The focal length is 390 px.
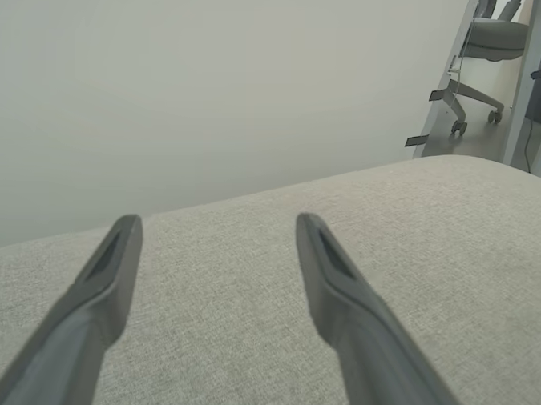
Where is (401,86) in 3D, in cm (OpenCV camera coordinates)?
(23.1, -21.0, 74.5)

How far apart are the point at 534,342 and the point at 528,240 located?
0.144 m

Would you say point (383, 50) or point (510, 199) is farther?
point (383, 50)

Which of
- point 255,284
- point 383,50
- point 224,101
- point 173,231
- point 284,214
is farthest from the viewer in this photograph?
point 383,50

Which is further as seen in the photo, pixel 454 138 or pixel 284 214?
pixel 454 138

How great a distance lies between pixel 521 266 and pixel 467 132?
5.739 ft

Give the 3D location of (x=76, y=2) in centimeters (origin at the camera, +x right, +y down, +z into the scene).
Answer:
(-20.6, -21.7, 38.5)

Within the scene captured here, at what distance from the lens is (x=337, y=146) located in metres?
0.732

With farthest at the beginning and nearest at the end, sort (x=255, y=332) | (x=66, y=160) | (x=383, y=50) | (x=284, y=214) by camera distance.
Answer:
(x=383, y=50)
(x=66, y=160)
(x=284, y=214)
(x=255, y=332)

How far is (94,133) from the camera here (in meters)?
0.467

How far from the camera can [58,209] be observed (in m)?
0.489

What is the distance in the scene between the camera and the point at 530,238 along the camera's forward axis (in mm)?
388

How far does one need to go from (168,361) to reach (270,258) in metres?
0.118

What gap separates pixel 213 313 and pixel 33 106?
0.346 meters

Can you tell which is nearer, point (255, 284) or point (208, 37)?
point (255, 284)

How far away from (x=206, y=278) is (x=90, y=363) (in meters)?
0.199

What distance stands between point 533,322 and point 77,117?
474mm

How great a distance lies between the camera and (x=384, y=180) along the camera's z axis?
0.473m

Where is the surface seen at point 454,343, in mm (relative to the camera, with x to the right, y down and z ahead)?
(108, 84, 251)

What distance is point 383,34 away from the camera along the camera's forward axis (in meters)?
0.656

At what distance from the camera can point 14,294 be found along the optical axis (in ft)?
0.733

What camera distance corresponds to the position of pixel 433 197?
17.32 inches

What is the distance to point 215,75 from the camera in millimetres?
524
